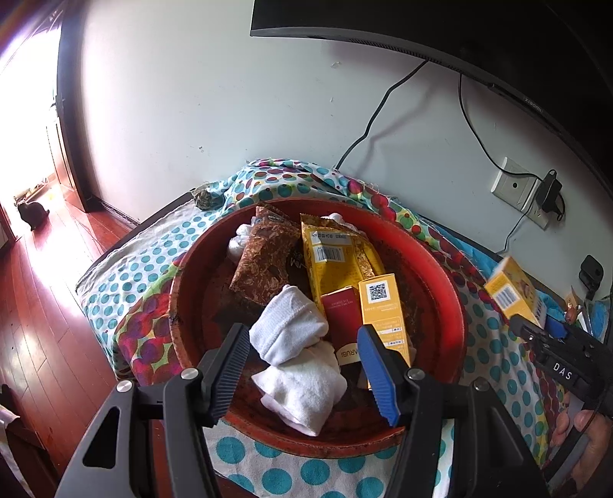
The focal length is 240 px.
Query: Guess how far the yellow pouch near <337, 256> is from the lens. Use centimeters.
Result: roughly 24.7cm
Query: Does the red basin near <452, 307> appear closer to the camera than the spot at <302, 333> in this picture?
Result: no
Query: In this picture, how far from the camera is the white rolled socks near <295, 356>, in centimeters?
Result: roughly 16.1cm
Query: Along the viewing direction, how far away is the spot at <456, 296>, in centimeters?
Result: roughly 24.2cm
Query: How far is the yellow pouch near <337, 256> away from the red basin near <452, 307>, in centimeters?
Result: roughly 15.9cm
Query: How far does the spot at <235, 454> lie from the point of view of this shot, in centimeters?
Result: roughly 14.0cm
